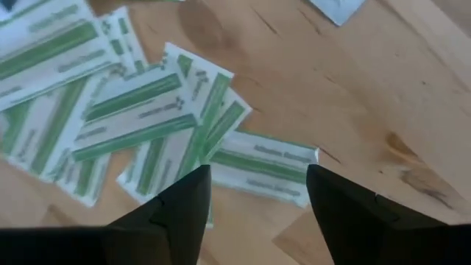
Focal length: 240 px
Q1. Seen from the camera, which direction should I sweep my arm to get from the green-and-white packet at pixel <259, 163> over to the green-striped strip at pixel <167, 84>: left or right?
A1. left

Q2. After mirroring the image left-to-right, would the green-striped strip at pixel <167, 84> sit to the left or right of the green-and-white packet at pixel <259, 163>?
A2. right

